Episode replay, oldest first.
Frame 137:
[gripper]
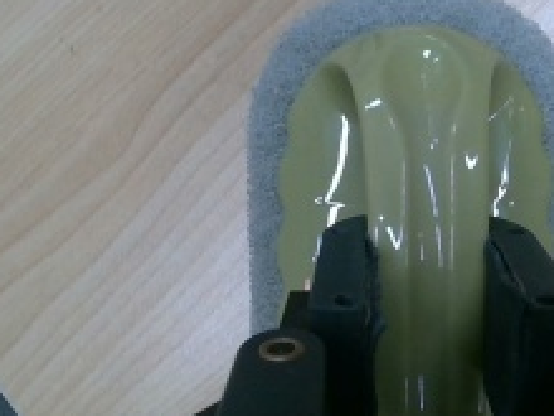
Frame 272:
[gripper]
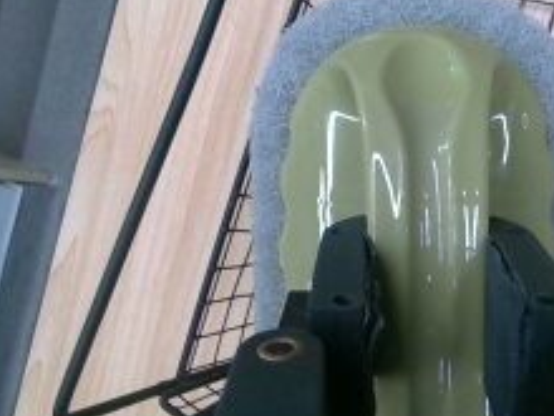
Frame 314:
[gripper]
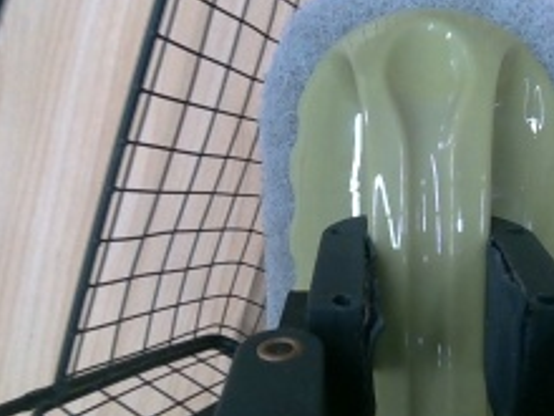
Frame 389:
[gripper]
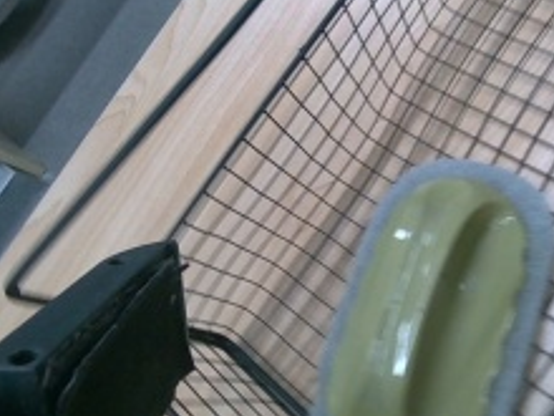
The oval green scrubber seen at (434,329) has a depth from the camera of 18.7cm.
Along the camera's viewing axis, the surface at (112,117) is 38.8cm out.
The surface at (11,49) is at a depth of 169.0cm.
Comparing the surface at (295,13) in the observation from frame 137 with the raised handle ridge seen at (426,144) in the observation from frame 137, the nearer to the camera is the raised handle ridge seen at (426,144) in the observation from frame 137.
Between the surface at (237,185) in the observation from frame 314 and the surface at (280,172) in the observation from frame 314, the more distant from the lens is the surface at (237,185) in the observation from frame 314.
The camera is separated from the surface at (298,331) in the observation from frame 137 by 7.6cm.
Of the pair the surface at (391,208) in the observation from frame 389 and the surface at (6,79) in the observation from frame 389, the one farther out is the surface at (6,79) in the observation from frame 389.
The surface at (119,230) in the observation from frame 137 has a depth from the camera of 21.5cm.
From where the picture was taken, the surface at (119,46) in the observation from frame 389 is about 145.1cm away.
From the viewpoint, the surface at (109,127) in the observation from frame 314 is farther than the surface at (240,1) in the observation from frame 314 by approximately 3.8cm.
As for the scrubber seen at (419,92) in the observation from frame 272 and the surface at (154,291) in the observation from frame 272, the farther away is the surface at (154,291) in the observation from frame 272.
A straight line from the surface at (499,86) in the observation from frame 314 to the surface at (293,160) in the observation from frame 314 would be 4.3cm long.
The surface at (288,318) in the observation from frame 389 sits 26.2cm from the camera.
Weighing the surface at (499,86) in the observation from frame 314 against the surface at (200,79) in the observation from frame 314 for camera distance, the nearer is the surface at (499,86) in the observation from frame 314.
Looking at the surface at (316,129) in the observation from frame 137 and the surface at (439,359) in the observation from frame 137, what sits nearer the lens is the surface at (439,359) in the observation from frame 137.
